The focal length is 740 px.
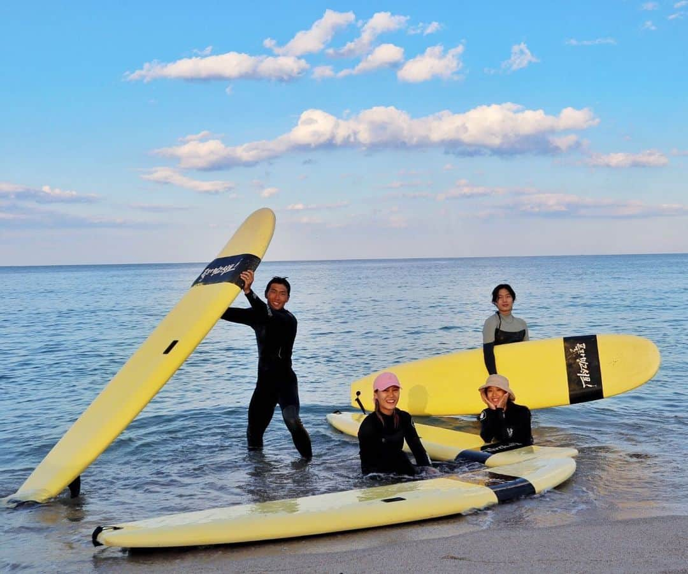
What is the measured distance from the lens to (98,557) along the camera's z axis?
4164 mm

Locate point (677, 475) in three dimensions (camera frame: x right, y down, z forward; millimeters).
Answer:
(2550, 1442, 5629)

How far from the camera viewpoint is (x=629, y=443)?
697 cm

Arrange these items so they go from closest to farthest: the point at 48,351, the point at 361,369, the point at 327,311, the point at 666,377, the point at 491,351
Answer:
the point at 491,351 < the point at 666,377 < the point at 361,369 < the point at 48,351 < the point at 327,311

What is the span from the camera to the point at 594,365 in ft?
26.4

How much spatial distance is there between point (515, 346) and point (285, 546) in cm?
456

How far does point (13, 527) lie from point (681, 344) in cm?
1333

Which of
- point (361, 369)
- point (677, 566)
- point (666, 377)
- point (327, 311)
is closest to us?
point (677, 566)

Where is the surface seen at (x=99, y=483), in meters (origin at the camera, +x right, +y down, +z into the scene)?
(-2.03, 1.63, 6.12)

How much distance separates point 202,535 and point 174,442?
143 inches

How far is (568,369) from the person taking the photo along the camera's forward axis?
806cm

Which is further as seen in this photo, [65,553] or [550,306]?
[550,306]

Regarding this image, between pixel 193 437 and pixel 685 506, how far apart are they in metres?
4.91

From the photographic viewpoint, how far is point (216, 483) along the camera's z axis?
603 cm

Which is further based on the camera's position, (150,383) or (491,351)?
(491,351)

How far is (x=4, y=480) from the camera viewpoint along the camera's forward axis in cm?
625

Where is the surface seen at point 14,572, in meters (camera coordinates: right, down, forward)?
(-1.83, 1.59, 4.09)

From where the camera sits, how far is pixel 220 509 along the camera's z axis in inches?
183

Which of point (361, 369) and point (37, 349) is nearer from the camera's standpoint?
point (361, 369)

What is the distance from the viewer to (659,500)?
16.2ft

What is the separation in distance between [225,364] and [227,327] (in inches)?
410

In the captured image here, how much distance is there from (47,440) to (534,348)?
5.33 metres

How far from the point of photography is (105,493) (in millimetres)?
5812
